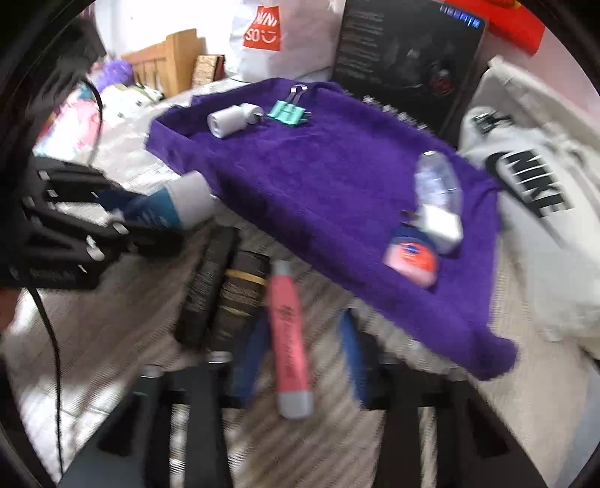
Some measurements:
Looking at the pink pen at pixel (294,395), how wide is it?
That'd be about 1.5 cm.
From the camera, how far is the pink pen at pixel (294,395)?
Approximately 9.5 cm.
